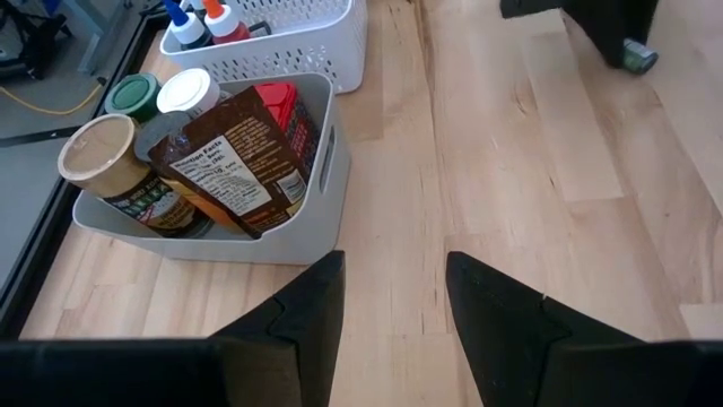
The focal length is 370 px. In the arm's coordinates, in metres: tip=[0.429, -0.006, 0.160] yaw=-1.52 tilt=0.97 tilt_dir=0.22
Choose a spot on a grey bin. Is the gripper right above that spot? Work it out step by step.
Grey bin: at (282, 231)
Going straight down, the gripper lands at: (438, 371)
Error right in the image ≈ -0.083 m
Error up in the image ≈ 0.071 m
Image right, in the arm's axes = (cos(yaw), sin(yaw)) = (cos(-1.52), sin(-1.52)) = (0.051, -0.999)
Image up, in the arm's axes = (-sin(yaw), cos(yaw)) = (0.999, 0.051)
Move = error right × image right + error up × image up = -0.083 × (0.051, -0.999) + 0.071 × (0.999, 0.051) = (0.067, 0.087) m
Target = tip + move = (0.429, -0.006) + (0.067, 0.087) = (0.496, 0.081) m
Distance to move = √(0.067² + 0.087²) = 0.110 m
Lined up (within 0.02 m)? 0.110 ≥ 0.02, so no
